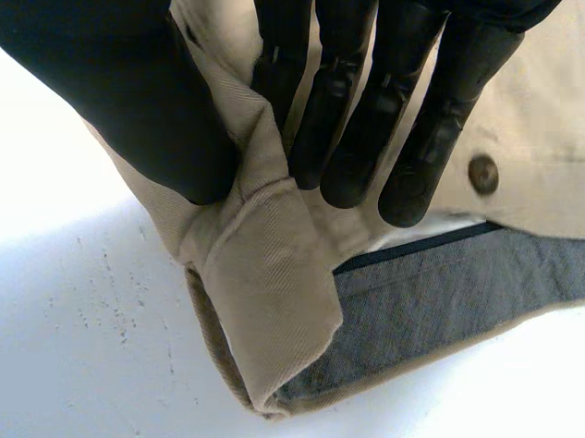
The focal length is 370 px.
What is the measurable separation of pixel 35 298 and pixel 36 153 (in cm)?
5.6

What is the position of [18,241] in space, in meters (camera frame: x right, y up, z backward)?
(-0.103, -0.008, -0.134)

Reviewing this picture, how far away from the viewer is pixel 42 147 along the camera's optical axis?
141mm

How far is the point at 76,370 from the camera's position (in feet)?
0.426

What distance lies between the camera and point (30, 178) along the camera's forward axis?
13.9 centimetres

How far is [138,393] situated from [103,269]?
0.155 feet

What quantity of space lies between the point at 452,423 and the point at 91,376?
14.6 centimetres

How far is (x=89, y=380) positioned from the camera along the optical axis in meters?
0.130

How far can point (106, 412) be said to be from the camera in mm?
130

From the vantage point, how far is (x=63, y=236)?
0.136 meters

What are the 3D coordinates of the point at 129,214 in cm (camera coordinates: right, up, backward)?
(-6.3, 0.2, -14.1)

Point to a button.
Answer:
(482, 172)

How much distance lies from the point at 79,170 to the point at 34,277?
0.141 ft

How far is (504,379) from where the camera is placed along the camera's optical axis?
6.34 inches

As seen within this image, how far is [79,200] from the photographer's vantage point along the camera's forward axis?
138 millimetres
